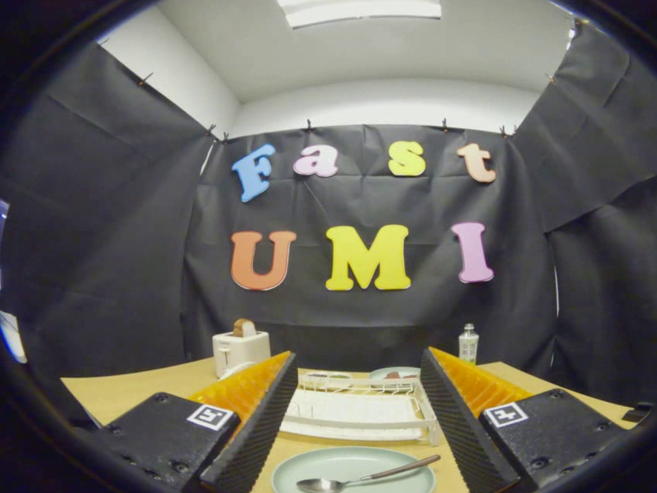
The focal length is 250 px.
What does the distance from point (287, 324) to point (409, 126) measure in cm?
129.8

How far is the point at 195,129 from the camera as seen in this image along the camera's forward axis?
1055 mm

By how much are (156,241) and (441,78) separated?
2.46 metres

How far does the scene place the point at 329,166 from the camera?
1.15m

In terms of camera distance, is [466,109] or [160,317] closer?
[160,317]

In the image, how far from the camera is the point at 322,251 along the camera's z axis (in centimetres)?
104.4

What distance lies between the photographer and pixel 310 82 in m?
1.73

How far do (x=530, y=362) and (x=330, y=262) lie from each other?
1027 mm

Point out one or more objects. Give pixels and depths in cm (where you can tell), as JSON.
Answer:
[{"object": "white toaster", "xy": [240, 350], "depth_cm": 60.2}, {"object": "small bottle", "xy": [468, 345], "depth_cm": 56.3}, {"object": "pale green plate", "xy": [349, 465]}, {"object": "table", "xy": [120, 393]}, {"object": "white wire dish rack", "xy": [357, 405]}]

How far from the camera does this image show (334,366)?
0.87 m

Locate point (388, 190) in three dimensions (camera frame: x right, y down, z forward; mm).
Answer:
(264, -291, 1081)

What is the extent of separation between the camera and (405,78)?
1.56 meters

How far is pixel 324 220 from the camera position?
1.07 m

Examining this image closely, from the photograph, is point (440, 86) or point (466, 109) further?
point (440, 86)

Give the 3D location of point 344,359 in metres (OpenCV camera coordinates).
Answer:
(0.052, 0.499, 0.878)

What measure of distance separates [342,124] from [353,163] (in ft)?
1.20

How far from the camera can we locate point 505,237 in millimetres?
918

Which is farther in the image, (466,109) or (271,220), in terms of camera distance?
(466,109)
